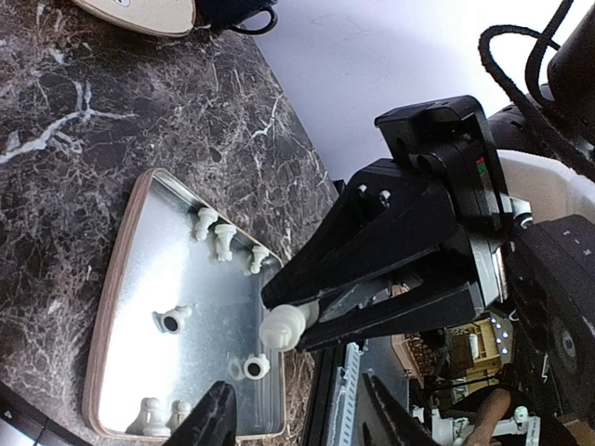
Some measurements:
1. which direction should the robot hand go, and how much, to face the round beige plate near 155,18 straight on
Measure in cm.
left by 12.8 centimeters and up by 16.6 centimeters
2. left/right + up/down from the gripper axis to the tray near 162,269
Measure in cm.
left by 8.7 centimeters and down by 2.1 centimeters
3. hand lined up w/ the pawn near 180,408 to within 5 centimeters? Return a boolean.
false
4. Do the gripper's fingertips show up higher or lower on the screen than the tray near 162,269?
lower
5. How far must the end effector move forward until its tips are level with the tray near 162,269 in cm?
10.5 centimeters
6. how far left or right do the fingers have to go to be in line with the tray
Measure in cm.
left by 8.7 centimeters
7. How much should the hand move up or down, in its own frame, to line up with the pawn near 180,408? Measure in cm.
down by 8.4 centimeters
